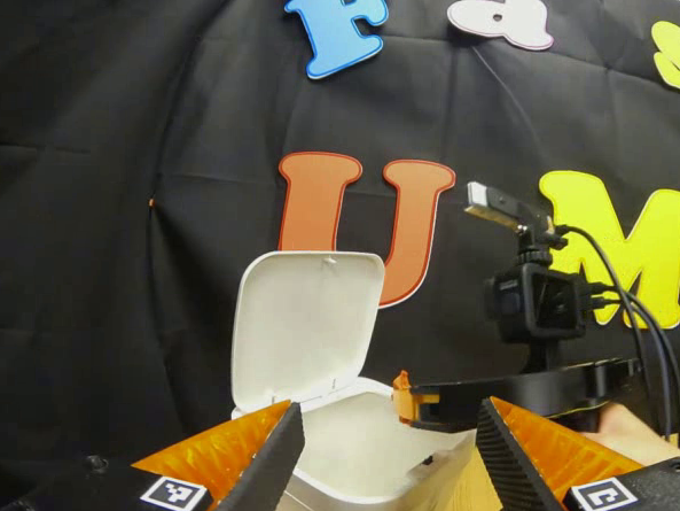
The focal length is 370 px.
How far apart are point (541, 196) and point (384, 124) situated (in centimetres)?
30.3

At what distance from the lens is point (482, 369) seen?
555 millimetres

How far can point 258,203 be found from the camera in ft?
2.093

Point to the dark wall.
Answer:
(47, 179)

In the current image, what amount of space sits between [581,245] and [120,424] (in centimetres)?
93.4

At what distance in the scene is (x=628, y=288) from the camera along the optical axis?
464mm

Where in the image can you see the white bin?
(368, 489)

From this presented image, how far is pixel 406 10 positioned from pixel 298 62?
0.256 meters

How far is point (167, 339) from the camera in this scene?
668 millimetres

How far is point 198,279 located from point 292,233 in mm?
210

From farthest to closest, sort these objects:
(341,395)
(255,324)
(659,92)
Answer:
(659,92) → (341,395) → (255,324)

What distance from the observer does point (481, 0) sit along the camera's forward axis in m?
0.545

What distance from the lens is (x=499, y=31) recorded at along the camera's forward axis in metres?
0.537

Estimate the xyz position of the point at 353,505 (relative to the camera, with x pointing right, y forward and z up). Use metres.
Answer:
(0.000, 0.210, -0.207)

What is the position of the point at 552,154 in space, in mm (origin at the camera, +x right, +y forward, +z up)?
(343, 508, 192)

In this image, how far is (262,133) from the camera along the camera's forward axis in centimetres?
64.2

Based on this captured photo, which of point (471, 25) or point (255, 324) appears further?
point (471, 25)

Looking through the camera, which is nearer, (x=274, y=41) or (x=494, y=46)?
(x=494, y=46)

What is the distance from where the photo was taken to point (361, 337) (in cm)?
40.2
